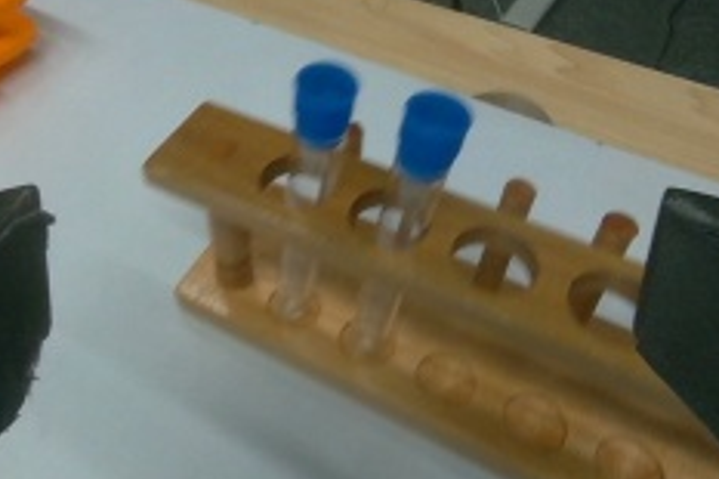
Suppose the blue-capped tube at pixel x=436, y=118 is to be moved into the blue cap at pixel x=325, y=81's column of the photo. Is the needed shift toward the left?
A. yes
B. no
Answer: A. yes
If I crop a thin strip at a time from the left side, which of the blue cap at pixel x=325, y=81 or the blue-capped tube stays in the picture longer?
A. the blue-capped tube
B. the blue cap
Answer: A. the blue-capped tube
Pulling the wooden test-tube rack at pixel x=516, y=375 to centre it in the picture: is the trailing edge its right or left side?
A. right
B. left
Answer: A. right
